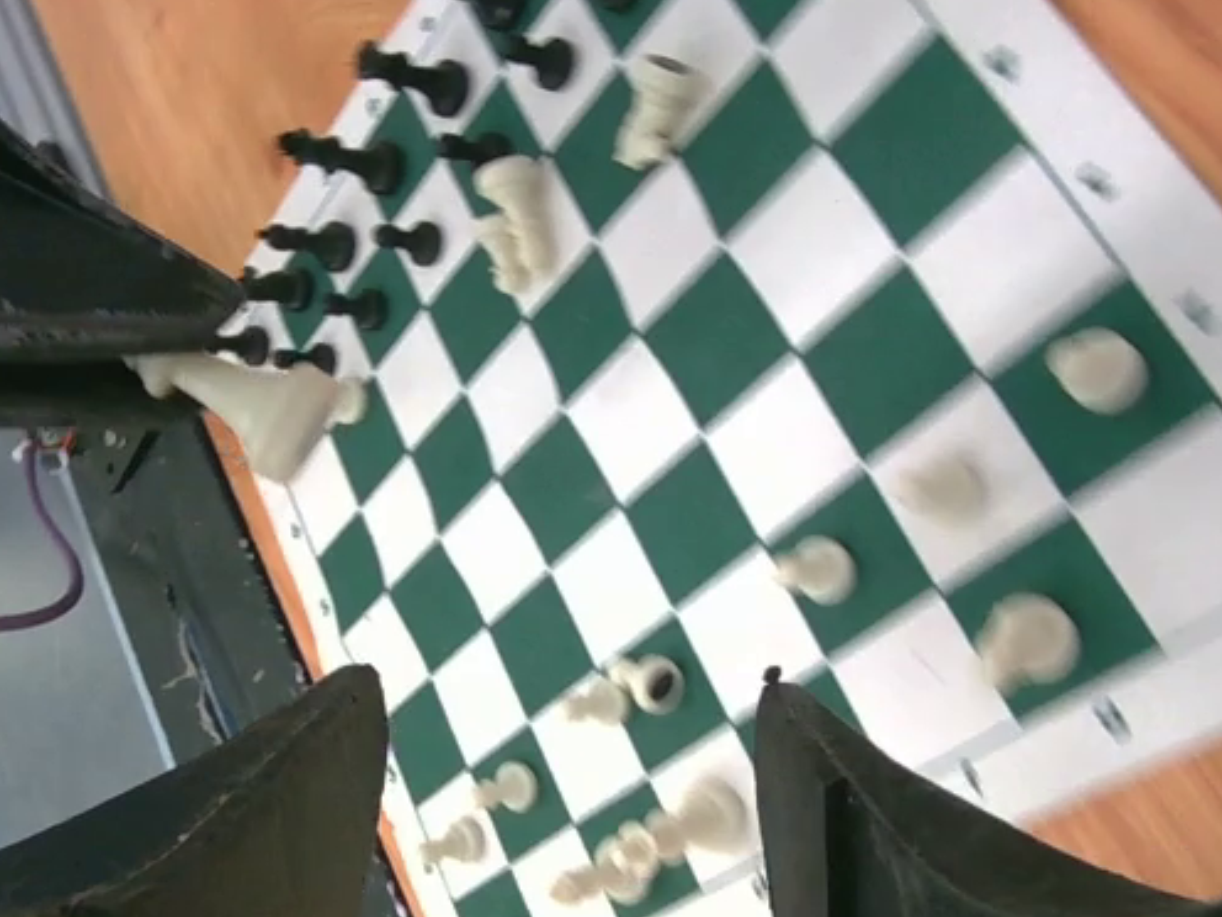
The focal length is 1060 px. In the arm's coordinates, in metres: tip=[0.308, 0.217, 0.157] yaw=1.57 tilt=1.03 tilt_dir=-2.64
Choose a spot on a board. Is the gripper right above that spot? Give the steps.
Board: pixel (927, 205)
Spot straight below the gripper: (949, 626)
Offset right in the image ≈ -0.003 m
Offset up in the image ≈ 0.102 m
Image right, in the arm's axes = (cos(yaw), sin(yaw)) = (cos(1.57), sin(1.57)) = (0.001, 1.000)
Image up, in the arm's axes = (-sin(yaw), cos(yaw)) = (-1.000, 0.001)
Move = offset right × image right + offset up × image up = -0.003 × (0.001, 1.000) + 0.102 × (-1.000, 0.001) = (-0.102, -0.003) m
Target = tip + move = (0.308, 0.217) + (-0.102, -0.003) = (0.206, 0.214) m
Length of the move = √((-0.102)² + (-0.003)²) = 0.102 m
Lined up (within 0.02 m)? 0.102 ≥ 0.02, so no
